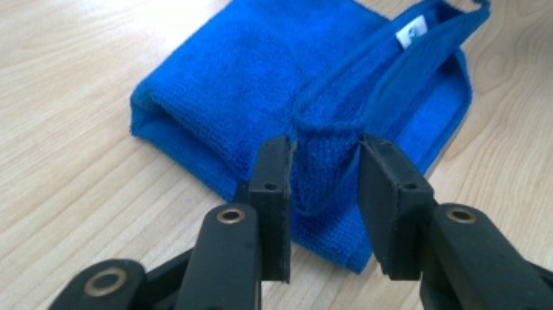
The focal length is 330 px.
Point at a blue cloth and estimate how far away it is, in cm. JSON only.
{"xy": [295, 68], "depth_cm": 16.2}
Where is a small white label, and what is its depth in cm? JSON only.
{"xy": [415, 28], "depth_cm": 16.9}
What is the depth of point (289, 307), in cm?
12.5
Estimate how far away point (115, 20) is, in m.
0.217
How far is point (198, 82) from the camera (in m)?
0.139
